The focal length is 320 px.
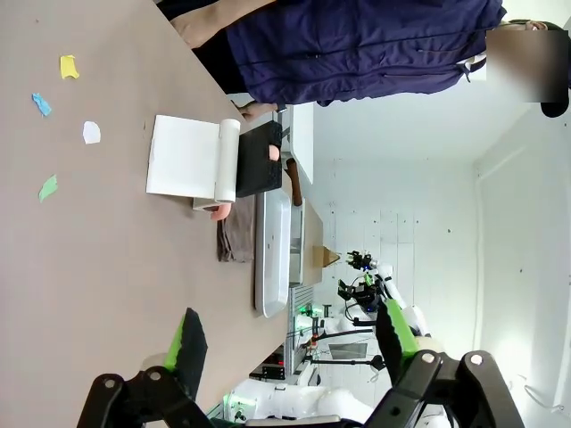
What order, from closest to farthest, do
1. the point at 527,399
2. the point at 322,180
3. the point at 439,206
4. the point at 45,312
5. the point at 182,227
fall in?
1. the point at 45,312
2. the point at 182,227
3. the point at 527,399
4. the point at 439,206
5. the point at 322,180

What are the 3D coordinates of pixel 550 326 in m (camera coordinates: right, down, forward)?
(1.937, 0.722, 1.786)

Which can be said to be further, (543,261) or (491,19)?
(543,261)

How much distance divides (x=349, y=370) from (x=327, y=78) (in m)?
3.508

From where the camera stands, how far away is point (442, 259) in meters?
3.558

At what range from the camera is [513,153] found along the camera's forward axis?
2448 millimetres

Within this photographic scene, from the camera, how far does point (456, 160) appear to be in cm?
351.4

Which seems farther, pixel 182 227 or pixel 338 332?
pixel 338 332

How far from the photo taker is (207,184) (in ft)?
1.286

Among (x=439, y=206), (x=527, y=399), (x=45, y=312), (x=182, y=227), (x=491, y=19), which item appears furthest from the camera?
(x=439, y=206)

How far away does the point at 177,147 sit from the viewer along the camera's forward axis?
1.242 feet

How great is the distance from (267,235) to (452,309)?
11.149 ft

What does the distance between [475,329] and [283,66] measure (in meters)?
3.861

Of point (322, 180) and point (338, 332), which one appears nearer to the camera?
point (338, 332)

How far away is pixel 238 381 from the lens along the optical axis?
65.1 centimetres

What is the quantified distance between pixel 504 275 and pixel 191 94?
331.3 centimetres

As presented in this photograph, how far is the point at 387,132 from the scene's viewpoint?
10.254 feet

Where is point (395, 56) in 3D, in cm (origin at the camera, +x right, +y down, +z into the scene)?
(23.0, -38.5, 61.7)

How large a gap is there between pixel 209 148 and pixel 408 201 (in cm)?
366.4

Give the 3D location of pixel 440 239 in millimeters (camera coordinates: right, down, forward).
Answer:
(1783, 106, 3590)

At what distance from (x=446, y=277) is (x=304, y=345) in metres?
2.116

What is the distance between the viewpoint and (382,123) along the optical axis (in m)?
2.972

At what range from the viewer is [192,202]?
47.5 centimetres
